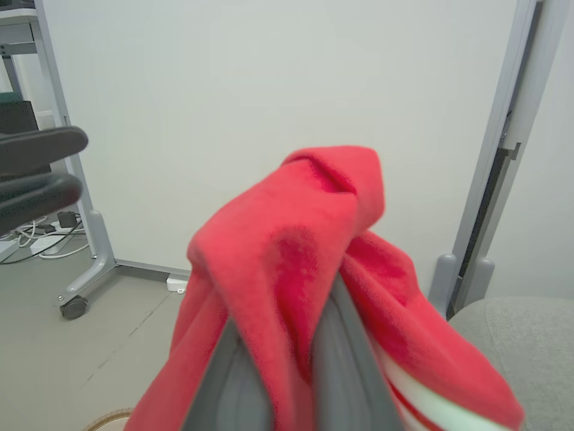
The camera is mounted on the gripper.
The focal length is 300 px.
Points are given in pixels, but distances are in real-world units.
* **direct distance the spot at [30, 335]–the spot at [58, 248]:** 46.3 cm.
* **camera depth of the spot at [441, 111]:** 53.6 cm.
* **range delta the spot at [111, 272] minus the spot at [30, 335]:** 23.4 cm.
* **the spot at [567, 264] depth value:** 59.6 cm.
* **the spot at [58, 248] camera distance:** 111.4 cm.
* **the spot at [96, 379] distance to camera:** 63.8 cm.
* **camera range to the spot at [37, 397]:** 59.7 cm.
